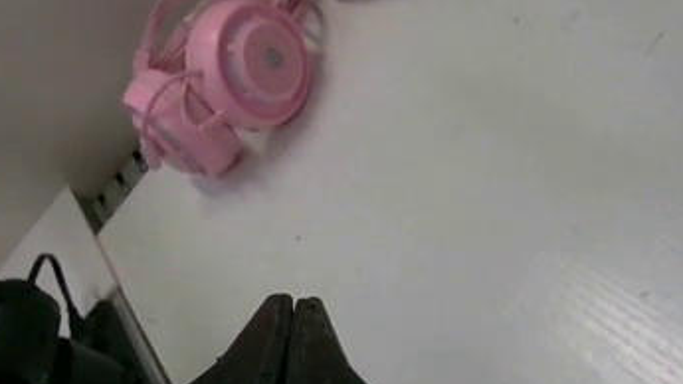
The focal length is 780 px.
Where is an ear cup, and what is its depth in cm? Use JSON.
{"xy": [248, 50], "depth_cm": 58.0}
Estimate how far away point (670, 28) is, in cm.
44.8
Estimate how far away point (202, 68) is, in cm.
57.7
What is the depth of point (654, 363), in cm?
36.7
